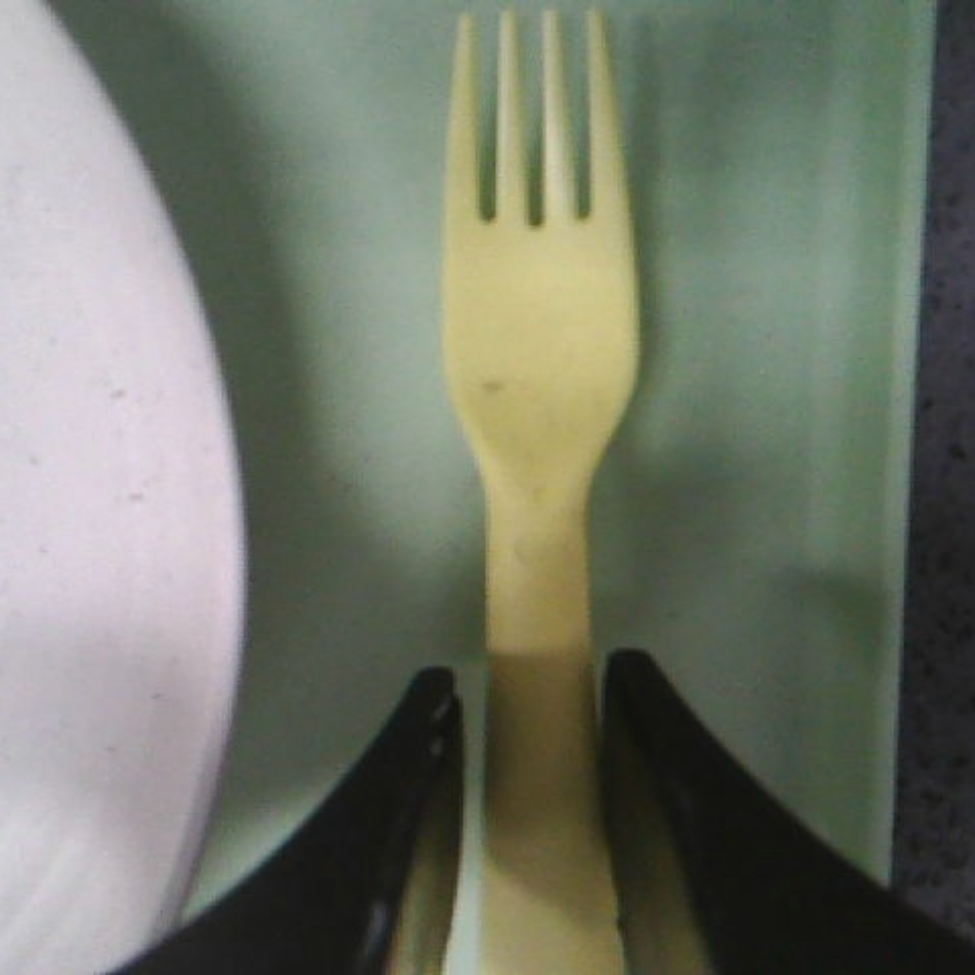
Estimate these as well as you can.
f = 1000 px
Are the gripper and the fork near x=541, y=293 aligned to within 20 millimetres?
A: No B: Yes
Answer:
A
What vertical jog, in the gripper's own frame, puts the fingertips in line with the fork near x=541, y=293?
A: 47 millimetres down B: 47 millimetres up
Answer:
B
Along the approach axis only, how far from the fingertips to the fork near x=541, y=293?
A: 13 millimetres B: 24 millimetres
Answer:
B
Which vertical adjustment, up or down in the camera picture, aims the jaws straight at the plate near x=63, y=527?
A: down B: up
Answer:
B
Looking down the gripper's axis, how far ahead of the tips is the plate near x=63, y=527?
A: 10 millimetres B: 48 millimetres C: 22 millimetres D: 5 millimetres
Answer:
C
